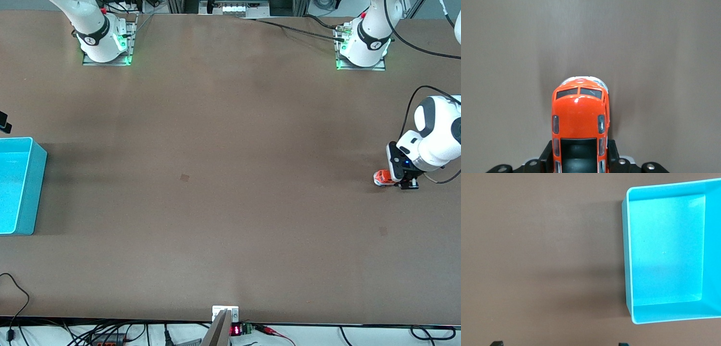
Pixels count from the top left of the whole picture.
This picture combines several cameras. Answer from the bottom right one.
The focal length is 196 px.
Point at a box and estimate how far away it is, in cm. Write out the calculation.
Pixel: (629, 256)
Edge pixels: (678, 183), (684, 320)
Size in pixels = √((684 - 678)² + (320 - 183)²) = 137 px
Real size ≈ 32.2 cm
Depth = focal length × real size / size in pixels = 196 × 32.2 / 137 = 46.1 cm
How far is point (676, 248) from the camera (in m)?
0.540
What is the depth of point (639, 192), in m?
0.464
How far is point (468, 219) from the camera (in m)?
0.538
